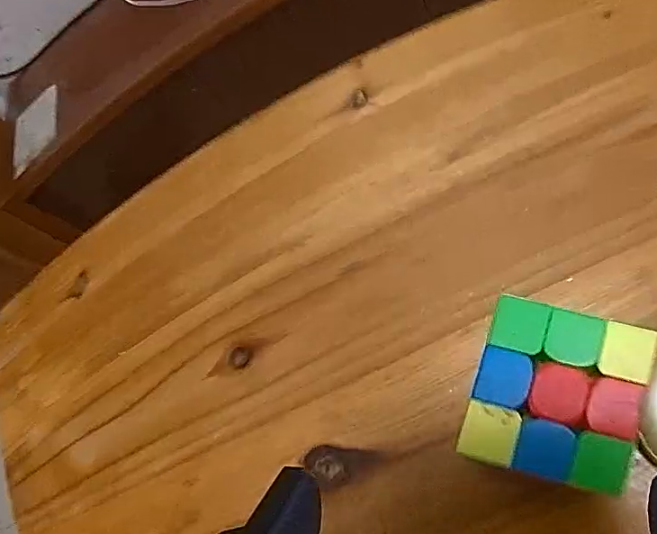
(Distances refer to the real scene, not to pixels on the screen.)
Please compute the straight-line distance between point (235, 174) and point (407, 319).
~13.1 centimeters
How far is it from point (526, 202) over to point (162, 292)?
~19.2 centimeters
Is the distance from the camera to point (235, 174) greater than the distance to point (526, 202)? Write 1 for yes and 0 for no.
1
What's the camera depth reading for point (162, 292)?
~29.3 centimeters
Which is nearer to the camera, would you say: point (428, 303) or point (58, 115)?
point (428, 303)
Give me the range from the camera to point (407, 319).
~23.4 centimeters
